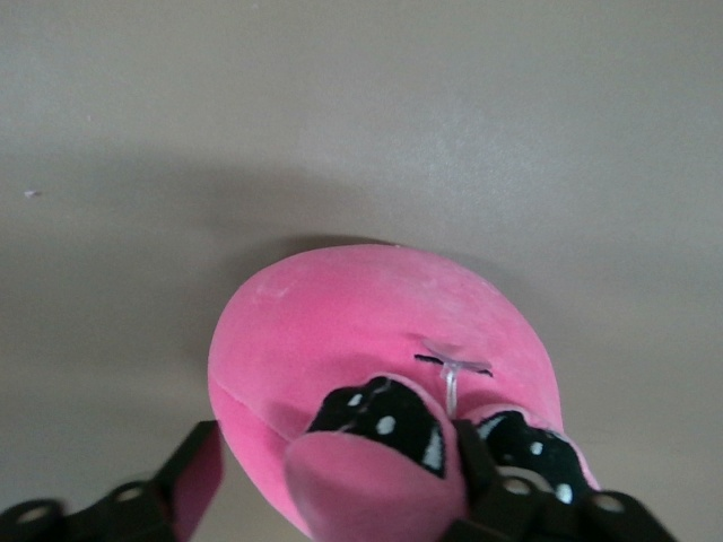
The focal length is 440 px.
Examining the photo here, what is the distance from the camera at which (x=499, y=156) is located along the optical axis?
0.27m

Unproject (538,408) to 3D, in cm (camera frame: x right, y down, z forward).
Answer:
(8.4, 6.5, 21.0)

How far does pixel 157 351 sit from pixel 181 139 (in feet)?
0.46

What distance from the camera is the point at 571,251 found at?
0.28 m

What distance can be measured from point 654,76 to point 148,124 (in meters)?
0.31

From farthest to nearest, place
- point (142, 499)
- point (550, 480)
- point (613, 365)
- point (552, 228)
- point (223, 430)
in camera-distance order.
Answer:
point (613, 365), point (552, 228), point (223, 430), point (550, 480), point (142, 499)

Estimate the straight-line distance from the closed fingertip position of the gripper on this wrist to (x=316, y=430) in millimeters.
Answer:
9

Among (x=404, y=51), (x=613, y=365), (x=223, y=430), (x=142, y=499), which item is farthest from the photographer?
(x=613, y=365)

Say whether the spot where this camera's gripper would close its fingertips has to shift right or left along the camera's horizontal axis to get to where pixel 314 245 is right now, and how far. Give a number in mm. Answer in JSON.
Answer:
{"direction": "left", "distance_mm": 21}

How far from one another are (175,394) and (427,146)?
235mm

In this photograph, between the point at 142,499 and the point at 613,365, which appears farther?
the point at 613,365

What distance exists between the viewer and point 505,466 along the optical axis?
0.14 m

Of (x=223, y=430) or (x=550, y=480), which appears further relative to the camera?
(x=223, y=430)

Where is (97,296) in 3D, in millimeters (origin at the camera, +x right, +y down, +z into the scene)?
(-173, 15, 282)

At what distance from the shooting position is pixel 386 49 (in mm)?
255

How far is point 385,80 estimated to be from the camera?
0.848ft

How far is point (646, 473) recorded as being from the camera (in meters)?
0.32

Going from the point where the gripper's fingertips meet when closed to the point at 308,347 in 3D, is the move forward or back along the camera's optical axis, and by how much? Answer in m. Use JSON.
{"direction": "forward", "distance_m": 0.034}

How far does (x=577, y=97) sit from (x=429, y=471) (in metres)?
0.24

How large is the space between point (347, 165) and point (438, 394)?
0.499 feet

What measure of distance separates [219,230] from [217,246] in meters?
0.01

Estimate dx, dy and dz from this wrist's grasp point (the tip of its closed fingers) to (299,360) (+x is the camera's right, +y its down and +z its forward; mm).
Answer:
(-18, -21, 31)

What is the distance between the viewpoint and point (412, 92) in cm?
26.0

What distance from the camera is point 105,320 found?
28.5cm

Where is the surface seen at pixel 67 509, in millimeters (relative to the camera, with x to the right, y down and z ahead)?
(-215, 172, 313)

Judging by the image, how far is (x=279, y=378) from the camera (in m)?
0.19

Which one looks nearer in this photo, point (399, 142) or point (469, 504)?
point (469, 504)
